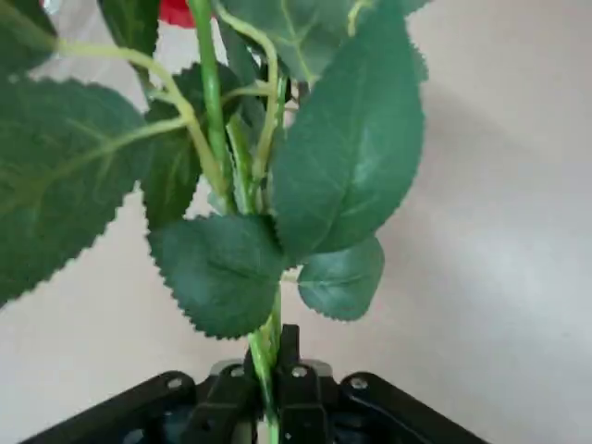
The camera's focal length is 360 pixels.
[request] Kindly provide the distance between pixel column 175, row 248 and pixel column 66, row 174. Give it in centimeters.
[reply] roughly 2.4 cm
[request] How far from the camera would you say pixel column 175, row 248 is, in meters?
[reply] roughly 0.073 m
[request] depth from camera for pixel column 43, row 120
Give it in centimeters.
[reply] roughly 6.5 cm
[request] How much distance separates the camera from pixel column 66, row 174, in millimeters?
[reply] roughly 66 mm
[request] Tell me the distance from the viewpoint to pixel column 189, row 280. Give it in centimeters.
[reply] roughly 7.4 cm
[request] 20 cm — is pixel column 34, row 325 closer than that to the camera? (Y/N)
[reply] N
